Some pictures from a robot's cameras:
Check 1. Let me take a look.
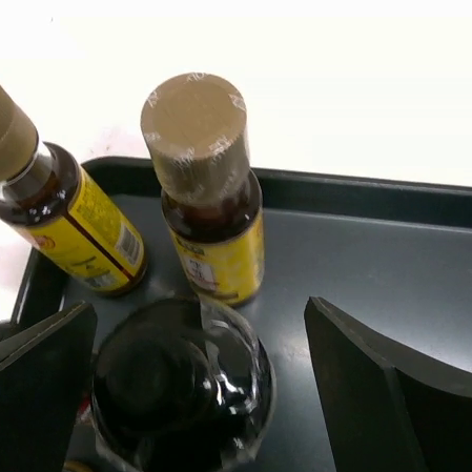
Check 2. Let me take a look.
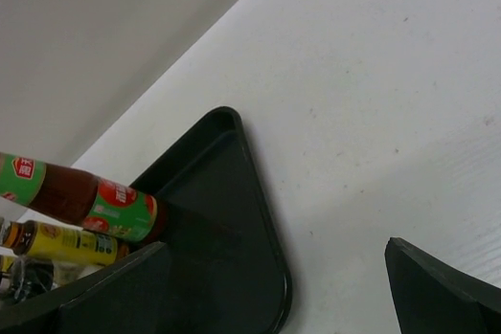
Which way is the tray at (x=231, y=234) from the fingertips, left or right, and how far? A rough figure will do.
I'd say 2 inches left.
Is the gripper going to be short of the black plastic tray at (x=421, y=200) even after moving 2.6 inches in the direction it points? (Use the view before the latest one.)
yes
